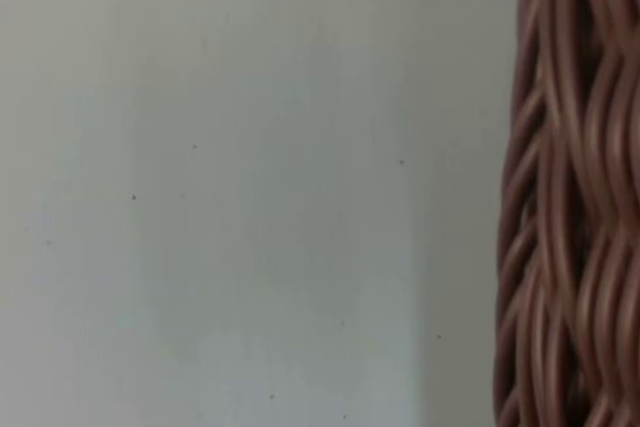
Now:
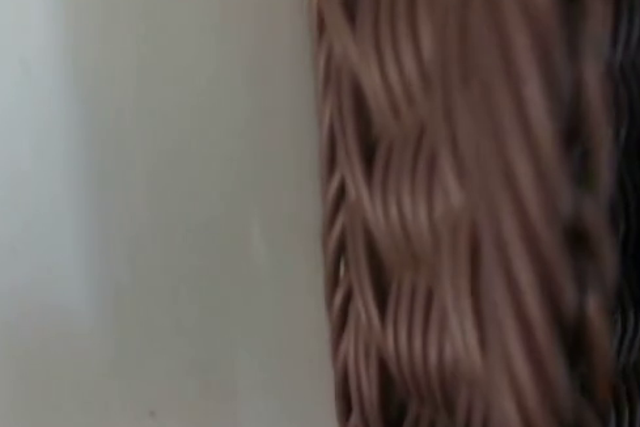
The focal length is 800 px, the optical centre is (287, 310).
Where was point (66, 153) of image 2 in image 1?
out of view
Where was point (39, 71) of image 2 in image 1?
out of view
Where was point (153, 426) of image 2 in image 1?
out of view
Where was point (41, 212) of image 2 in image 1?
out of view
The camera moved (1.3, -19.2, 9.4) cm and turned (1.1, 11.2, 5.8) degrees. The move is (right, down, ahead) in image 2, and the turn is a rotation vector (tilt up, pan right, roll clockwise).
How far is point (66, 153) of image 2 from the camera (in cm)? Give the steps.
In image 1: out of view, so can't triangulate
Estimated depth ~ 13.4 cm
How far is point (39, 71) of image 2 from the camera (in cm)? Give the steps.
In image 1: out of view, so can't triangulate
Estimated depth ~ 13.0 cm
